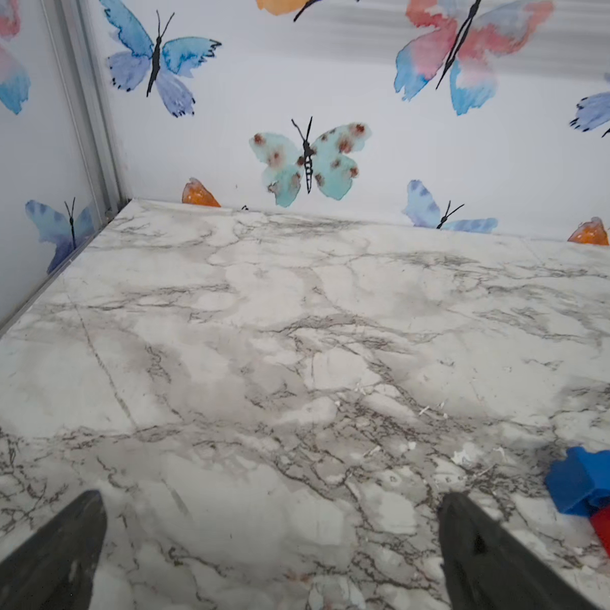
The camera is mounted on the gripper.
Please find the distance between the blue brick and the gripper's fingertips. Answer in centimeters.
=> 19.3 cm
